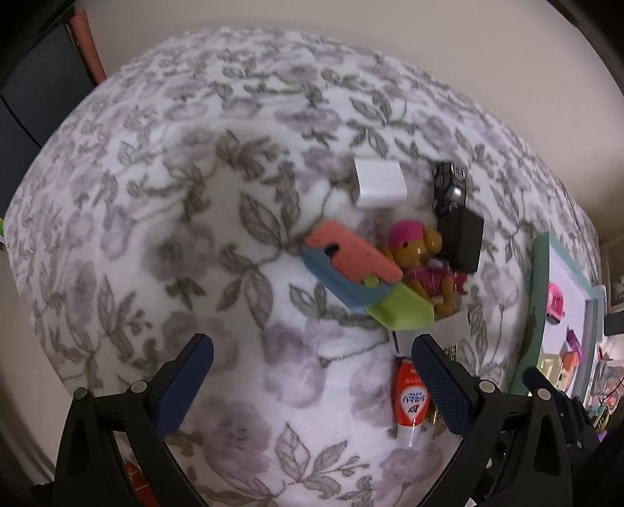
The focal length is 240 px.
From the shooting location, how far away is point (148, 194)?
0.633 feet

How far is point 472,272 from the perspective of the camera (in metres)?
0.162

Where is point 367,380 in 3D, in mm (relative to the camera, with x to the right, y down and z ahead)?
(43, 86, 165)

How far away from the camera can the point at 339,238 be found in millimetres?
171

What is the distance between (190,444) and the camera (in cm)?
13.8

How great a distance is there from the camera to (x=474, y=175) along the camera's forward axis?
231 millimetres

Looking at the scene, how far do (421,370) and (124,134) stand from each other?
40.6 cm

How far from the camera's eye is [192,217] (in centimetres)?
18.9

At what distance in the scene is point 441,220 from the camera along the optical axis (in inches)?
7.63

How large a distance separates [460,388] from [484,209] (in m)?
0.240

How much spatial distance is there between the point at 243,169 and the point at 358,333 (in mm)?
176

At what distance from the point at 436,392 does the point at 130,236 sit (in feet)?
0.854

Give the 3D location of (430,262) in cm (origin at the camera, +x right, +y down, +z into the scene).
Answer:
(9.0, -0.4, 16.4)

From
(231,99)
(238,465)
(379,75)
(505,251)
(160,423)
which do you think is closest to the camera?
(160,423)

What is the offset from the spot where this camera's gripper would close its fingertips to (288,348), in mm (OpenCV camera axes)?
(-16, 24, 37)

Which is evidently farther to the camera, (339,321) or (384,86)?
(384,86)

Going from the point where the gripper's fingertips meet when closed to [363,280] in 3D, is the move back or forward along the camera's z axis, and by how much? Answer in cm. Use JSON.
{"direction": "forward", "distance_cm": 2.5}

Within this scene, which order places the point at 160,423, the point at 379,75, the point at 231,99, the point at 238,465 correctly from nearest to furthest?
the point at 160,423
the point at 238,465
the point at 231,99
the point at 379,75

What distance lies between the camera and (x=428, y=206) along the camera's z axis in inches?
8.30

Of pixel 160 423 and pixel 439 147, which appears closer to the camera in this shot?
pixel 160 423

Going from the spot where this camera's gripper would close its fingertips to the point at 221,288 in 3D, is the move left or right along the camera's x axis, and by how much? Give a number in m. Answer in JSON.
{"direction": "left", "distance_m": 0.069}

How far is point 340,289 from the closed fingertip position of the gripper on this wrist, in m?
0.040

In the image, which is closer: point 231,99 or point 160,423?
point 160,423

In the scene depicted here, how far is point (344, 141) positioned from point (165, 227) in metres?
0.196

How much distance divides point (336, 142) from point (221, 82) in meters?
0.208

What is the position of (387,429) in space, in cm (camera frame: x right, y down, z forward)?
(6.2, 13.1, 15.4)

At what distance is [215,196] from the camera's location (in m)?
0.196
